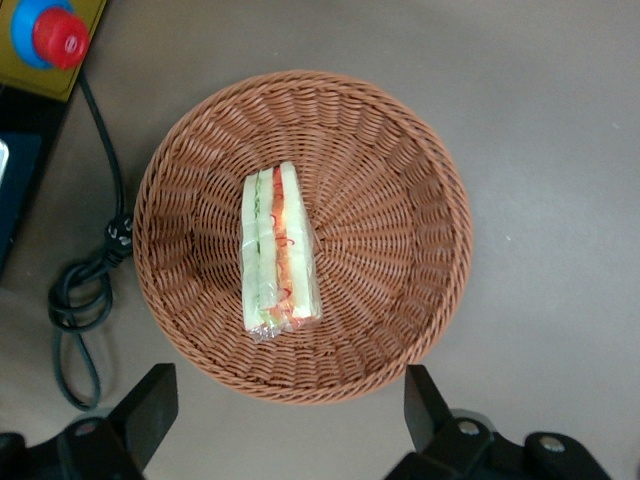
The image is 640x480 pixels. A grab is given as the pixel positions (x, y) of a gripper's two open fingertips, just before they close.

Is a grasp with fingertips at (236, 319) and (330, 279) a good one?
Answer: Yes

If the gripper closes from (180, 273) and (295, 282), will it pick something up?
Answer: No

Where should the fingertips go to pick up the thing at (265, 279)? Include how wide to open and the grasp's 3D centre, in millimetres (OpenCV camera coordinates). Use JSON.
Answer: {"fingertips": [[222, 286], [333, 270]], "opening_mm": 86, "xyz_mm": [-35, 25, 293]}

